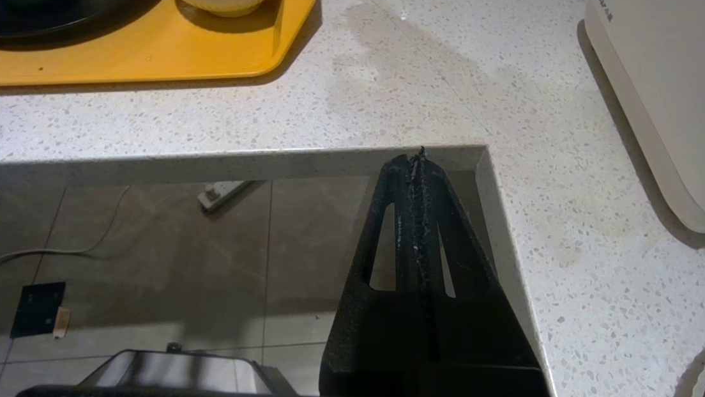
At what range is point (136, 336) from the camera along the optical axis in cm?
118.0

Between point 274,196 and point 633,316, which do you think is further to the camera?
point 274,196

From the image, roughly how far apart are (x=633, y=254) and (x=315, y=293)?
1.045 metres

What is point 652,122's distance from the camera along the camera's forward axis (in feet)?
0.870

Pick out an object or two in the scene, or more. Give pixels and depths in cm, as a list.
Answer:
- tray (152, 55): 33.7 cm

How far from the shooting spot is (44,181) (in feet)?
1.015

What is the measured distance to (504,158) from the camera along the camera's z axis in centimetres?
29.3

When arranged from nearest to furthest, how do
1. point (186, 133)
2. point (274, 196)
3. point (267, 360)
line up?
point (186, 133) < point (267, 360) < point (274, 196)

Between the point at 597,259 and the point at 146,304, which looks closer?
the point at 597,259

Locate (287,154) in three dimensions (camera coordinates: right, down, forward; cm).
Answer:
(-4.7, -3.2, 29.9)

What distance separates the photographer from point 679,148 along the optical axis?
24.5 cm

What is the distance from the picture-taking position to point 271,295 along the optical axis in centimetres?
122.9

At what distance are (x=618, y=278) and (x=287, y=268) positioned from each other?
109.5cm

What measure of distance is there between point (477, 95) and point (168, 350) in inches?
45.52

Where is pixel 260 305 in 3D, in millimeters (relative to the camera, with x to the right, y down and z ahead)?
(-270, 314, 1215)

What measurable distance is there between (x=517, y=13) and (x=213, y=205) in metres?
1.190

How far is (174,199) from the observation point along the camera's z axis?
139.1 cm

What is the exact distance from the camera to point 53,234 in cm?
132.9
